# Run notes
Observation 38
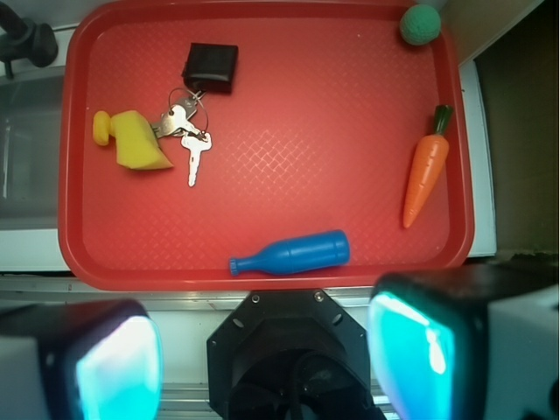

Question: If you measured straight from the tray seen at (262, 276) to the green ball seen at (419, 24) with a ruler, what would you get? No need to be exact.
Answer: About 0.31 m.

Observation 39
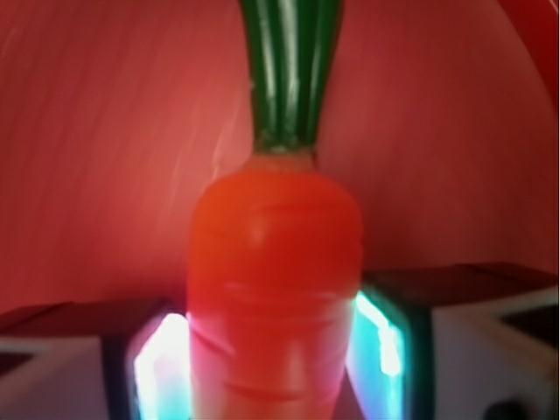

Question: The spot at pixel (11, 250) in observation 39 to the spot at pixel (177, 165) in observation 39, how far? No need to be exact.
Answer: About 0.07 m.

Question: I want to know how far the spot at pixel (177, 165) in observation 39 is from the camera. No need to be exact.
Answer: About 0.09 m.

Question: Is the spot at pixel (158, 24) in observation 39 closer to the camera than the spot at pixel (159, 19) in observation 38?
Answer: Yes.

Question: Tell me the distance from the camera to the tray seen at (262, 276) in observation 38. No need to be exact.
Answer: About 0.29 m.

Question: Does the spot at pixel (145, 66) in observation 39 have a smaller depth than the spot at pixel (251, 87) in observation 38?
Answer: Yes.

